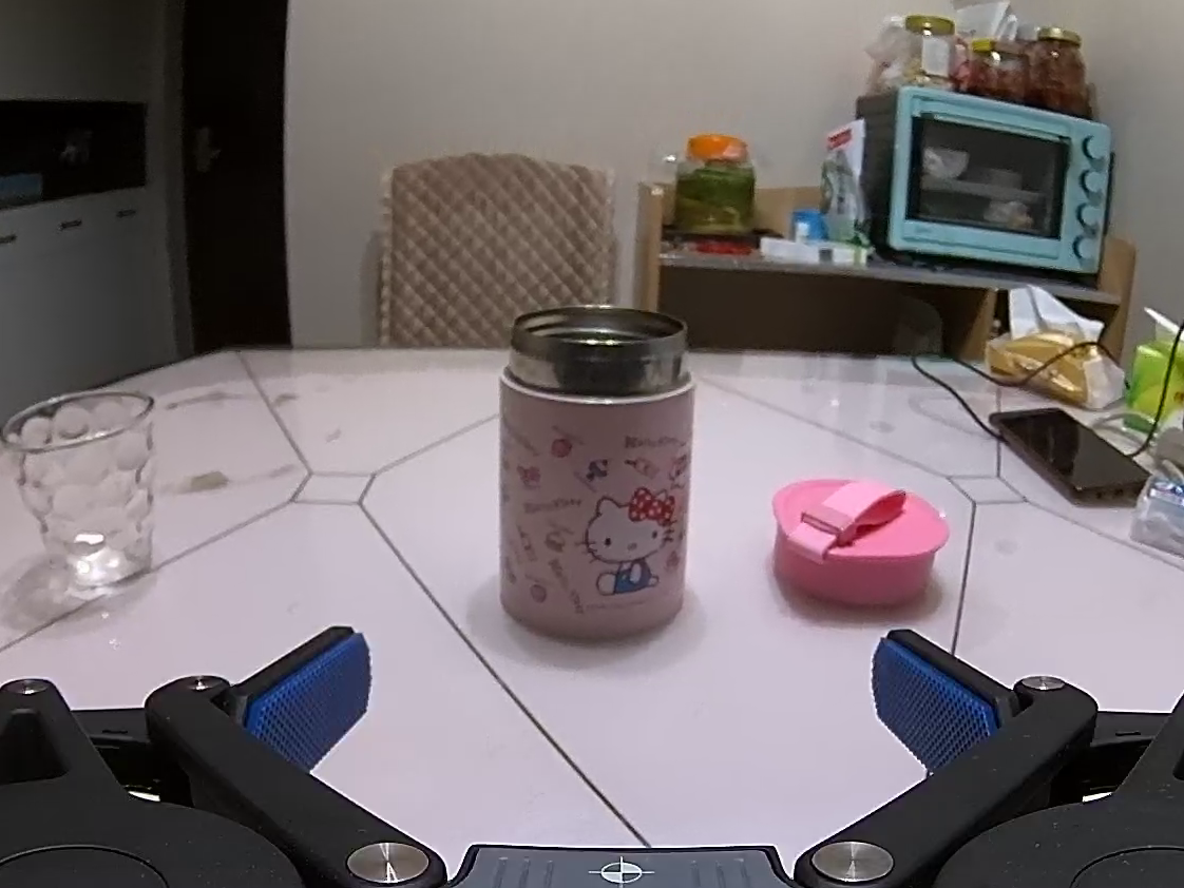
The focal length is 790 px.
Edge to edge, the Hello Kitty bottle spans 0.08 meters.
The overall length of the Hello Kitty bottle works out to 0.14 meters.
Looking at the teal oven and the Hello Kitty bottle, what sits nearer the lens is the Hello Kitty bottle.
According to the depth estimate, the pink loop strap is 0.36 meters from the camera.
